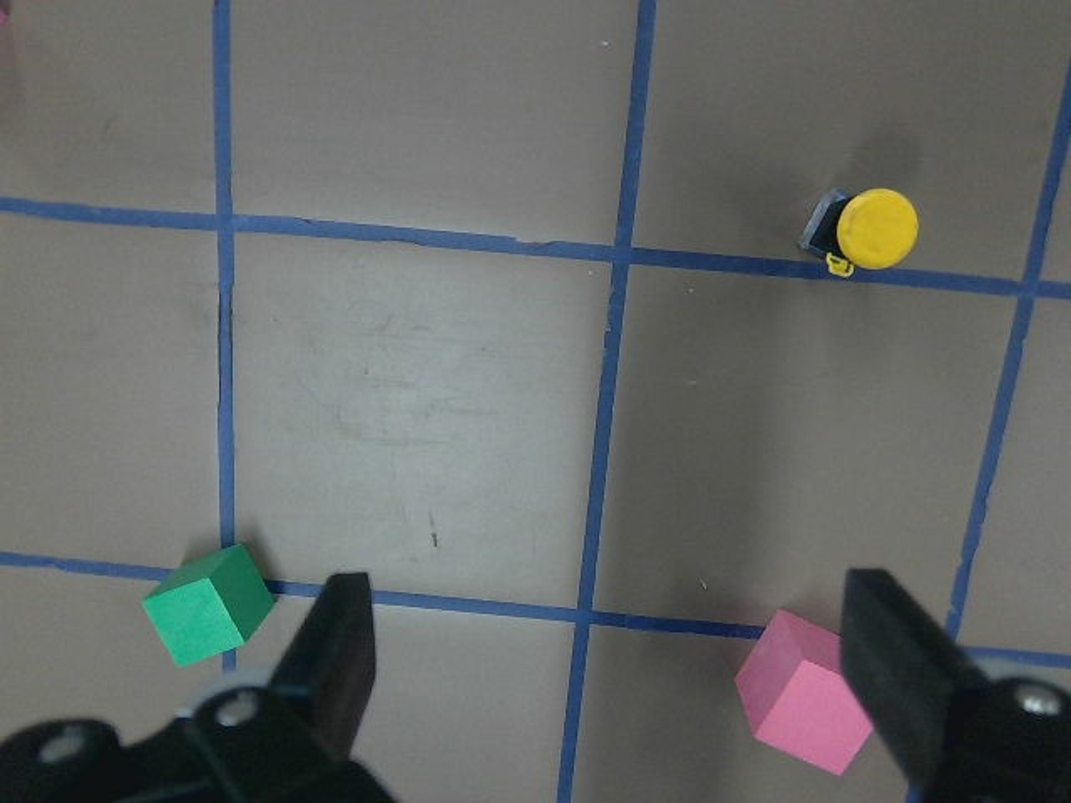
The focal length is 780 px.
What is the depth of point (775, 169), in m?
0.45
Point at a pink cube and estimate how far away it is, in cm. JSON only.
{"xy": [800, 706], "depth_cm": 46.2}
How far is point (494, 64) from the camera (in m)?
0.44
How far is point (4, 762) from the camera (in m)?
0.09
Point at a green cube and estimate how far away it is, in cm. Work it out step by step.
Location: (206, 609)
Edges: (188, 565), (232, 648)
Size in the image = √((232 − 188)² + (648 − 565)²) = 94 px
True size ≈ 6.0 cm
Distance from the camera = focal length × true size / size in the image = 780 × 6.0 / 94 = 49.8 cm
